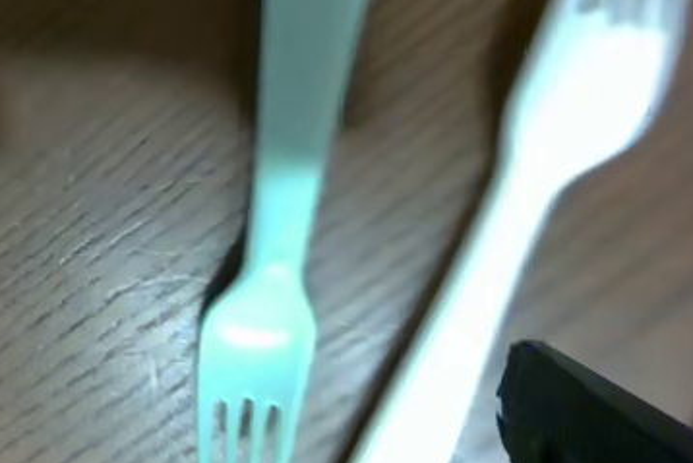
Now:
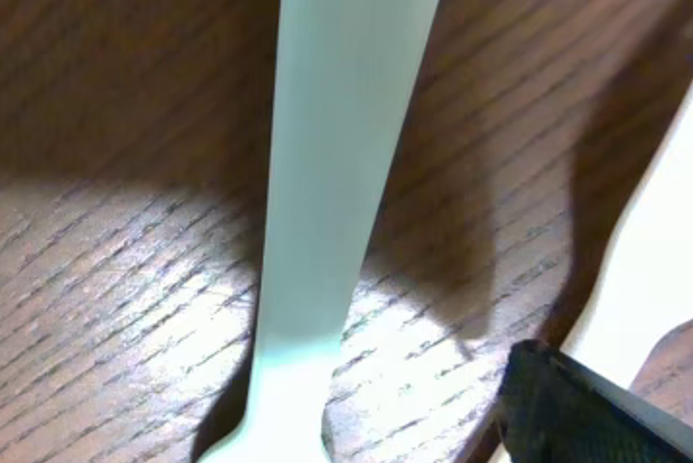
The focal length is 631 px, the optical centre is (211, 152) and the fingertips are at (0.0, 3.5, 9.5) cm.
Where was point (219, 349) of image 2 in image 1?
[223, 221]
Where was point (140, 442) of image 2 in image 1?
[160, 304]
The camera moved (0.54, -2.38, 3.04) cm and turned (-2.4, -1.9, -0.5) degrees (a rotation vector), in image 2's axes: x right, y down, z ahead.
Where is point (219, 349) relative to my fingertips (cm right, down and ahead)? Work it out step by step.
Match in image 1: (223, 221)
Lens distortion: small
With the camera's turn undone = (223, 221) rotated by (2.4, 1.9, 0.5) degrees = (243, 195)
Parallax in y = 195 − 349 = -154 px
Pixels from centre = 195 − 152 = 43 px
Depth = (focal length × move down − pixels from centre × move ahead) / parallax = (631 × (-2.38) − 43 × 3.04) / (-154) = (-1501.78 − 130.72) / (-154) = -1632.5 / (-154) = 10.6 cm
Right of the camera = (x − centre x) × depth / focal length = (219 − 211) × 10.6 / 631 = 0.1 cm
Down from the camera = (y − centre y) × depth / focal length = (349 − 152) × 10.6 / 631 = 3.3 cm
Offset = (right, down, depth) − fingertips = (0.1, 3.3, 10.6) − (0.0, 3.5, 9.5) = (0.1, -0.2, 1.1) cm
Between the fingers? maybe
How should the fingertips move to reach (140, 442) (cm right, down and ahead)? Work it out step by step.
Match in image 1: (160, 304)
Lens distortion: small
With the camera's turn undone = (160, 304) rotated by (2.4, 1.9, 0.5) degrees = (180, 276)
Parallax in y = 276 − 442 = -166 px
Pixels from centre = 276 − 152 = 124 px
Depth = (focal length × move down − pixels from centre × move ahead) / parallax = (631 × (-2.38) − 124 × 3.04) / (-166) = (-1501.78 − 376.96) / (-166) = -1878.74 / (-166) = 11.3 cm
Right of the camera = (x − centre x) × depth / focal length = (140 − 211) × 11.3 / 631 = -1.3 cm
Down from the camera = (y − centre y) × depth / focal length = (442 − 152) × 11.3 / 631 = 5.2 cm
Offset = (right, down, depth) − fingertips = (-1.3, 5.2, 11.3) − (0.0, 3.5, 9.5) = (-1.3, 1.7, 1.8) cm
Between the fingers? no
